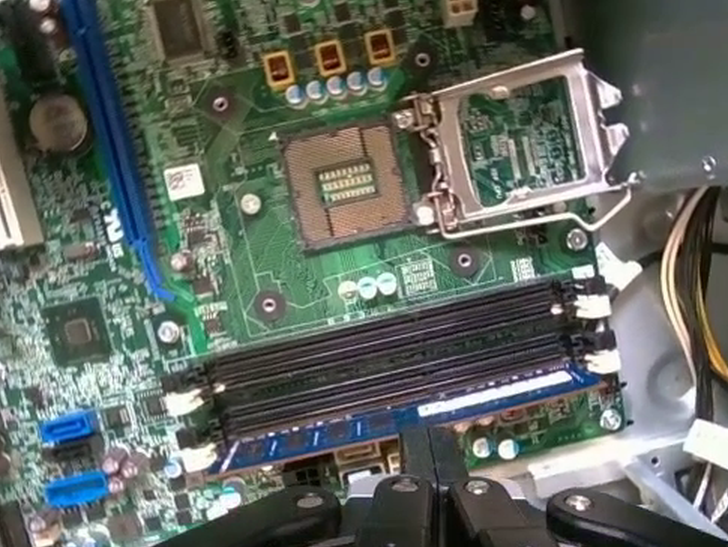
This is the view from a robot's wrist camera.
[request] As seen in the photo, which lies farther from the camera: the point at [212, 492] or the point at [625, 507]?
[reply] point at [212, 492]
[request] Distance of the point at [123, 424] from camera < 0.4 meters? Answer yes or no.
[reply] yes
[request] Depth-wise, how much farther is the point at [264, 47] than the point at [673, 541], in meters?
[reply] 0.124
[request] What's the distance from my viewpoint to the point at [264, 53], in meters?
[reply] 0.215
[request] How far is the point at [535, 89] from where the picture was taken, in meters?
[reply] 0.218
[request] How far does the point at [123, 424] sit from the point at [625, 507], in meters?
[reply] 0.186
